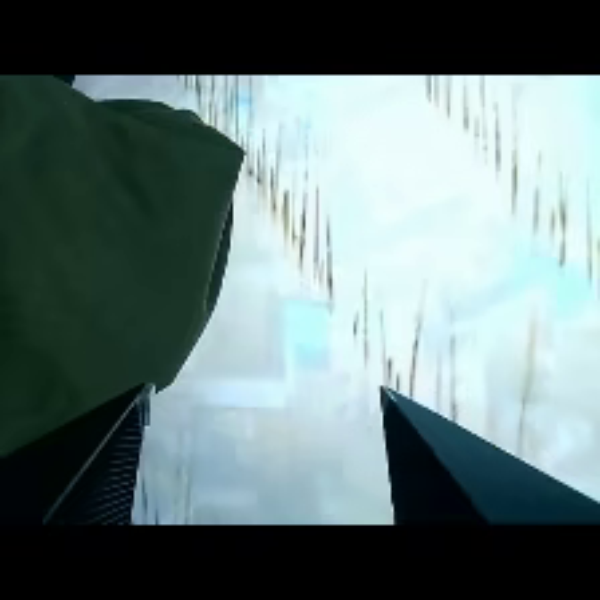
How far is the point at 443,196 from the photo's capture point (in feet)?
0.917

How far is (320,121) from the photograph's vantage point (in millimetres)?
292

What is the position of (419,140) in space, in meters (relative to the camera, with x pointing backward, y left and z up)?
(-0.281, -0.073, 0.088)

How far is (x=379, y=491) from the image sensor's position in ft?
0.975

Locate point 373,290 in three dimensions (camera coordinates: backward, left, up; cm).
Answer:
(-29.0, -5.4, 2.0)

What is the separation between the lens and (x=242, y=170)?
0.304m

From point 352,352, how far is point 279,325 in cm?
3.8

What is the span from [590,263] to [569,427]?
0.072 meters

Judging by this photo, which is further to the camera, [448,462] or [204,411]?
[204,411]

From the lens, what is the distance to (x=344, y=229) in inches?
11.50

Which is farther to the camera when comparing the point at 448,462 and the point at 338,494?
the point at 338,494

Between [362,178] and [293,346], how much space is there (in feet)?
0.286

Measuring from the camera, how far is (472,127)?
0.276m

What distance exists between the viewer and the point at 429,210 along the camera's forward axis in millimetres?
281

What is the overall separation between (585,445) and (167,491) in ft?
0.670

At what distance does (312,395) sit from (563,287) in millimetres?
123

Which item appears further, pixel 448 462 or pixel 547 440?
pixel 547 440

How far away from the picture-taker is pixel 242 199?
0.304 meters

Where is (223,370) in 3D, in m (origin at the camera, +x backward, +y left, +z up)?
(-0.314, 0.019, -0.019)

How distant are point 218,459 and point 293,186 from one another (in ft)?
0.472

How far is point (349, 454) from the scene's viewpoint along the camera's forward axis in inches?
11.82
